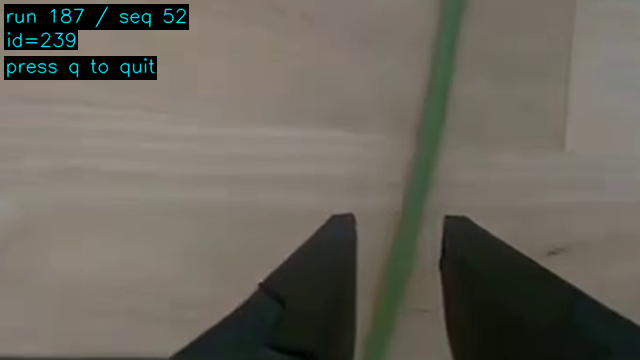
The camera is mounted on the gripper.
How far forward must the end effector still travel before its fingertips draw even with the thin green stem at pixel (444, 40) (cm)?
4.1 centimetres

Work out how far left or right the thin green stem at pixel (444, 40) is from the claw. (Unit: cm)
Right by 1.3 centimetres

